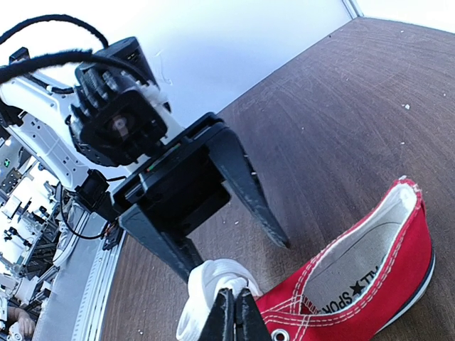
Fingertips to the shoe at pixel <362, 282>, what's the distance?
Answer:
93 mm
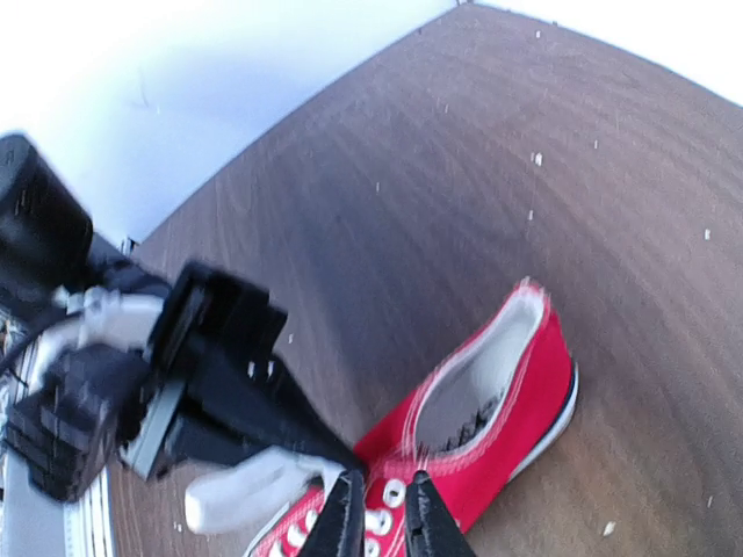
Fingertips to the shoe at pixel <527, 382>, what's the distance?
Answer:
78 mm
